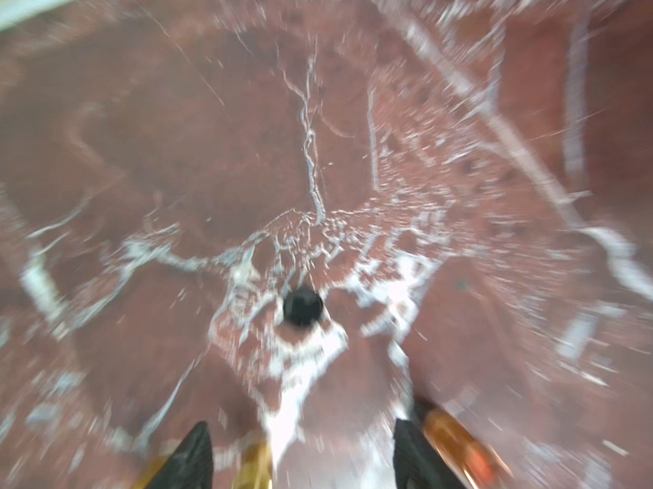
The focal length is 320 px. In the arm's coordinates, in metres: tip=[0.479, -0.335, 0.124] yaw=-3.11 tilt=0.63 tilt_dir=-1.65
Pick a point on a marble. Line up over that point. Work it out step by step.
Marble: pixel (472, 152)
Where the gripper would land: (291, 370)
Gap right in the picture ≈ 0.123 m
Gap up in the picture ≈ 0.132 m
Picture right, in the arm's axes = (cos(yaw), sin(yaw)) = (cos(-3.11), sin(-3.11)) = (-1.000, -0.032)
Picture up, in the arm's axes = (-sin(yaw), cos(yaw)) = (0.032, -1.000)
Move = gap right * picture right + gap up * picture up = 0.123 * (-1.000, -0.032) + 0.132 * (0.032, -1.000) = (-0.119, -0.136) m
New position = tip + move = (0.479, -0.335) + (-0.119, -0.136) = (0.360, -0.471) m
Length of the move = sqrt((-0.119)^2 + (-0.136)^2) = 0.181 m
Already lined up (within 0.02 m)? 0.181 >= 0.02, so no
